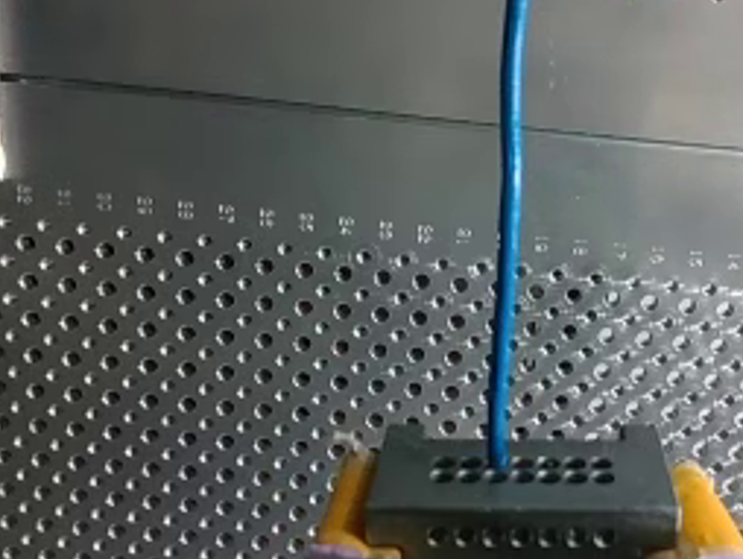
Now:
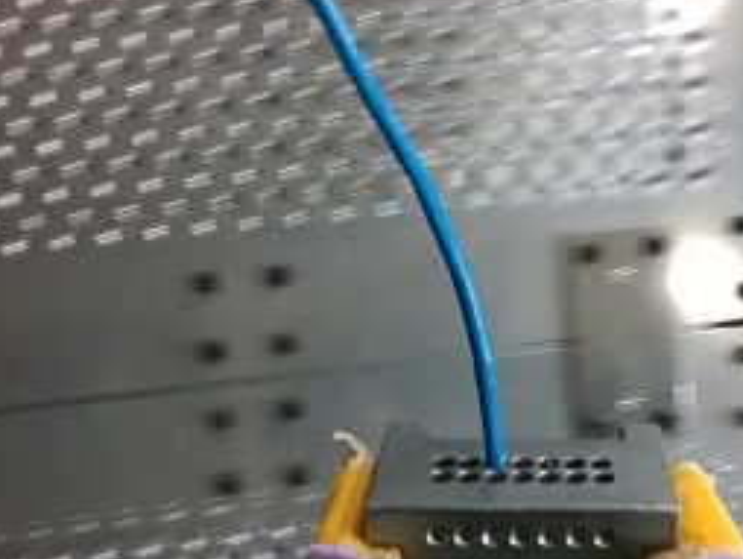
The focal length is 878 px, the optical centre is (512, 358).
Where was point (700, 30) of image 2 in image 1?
out of view
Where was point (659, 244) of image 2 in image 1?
out of view
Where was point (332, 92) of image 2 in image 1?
out of view
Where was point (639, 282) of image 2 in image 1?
out of view
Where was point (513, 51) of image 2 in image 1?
out of view
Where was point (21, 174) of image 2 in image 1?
out of view
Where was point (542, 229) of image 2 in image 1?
out of view
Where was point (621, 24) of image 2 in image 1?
out of view
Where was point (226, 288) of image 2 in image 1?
out of view
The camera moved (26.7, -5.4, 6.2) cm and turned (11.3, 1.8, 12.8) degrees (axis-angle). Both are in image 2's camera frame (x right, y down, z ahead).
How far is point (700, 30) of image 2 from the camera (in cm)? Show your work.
Match in image 1: out of view, so can't triangulate
Depth ≈ 39.5 cm
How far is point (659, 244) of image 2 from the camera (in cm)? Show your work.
Match in image 1: out of view, so can't triangulate
Depth ≈ 40.0 cm
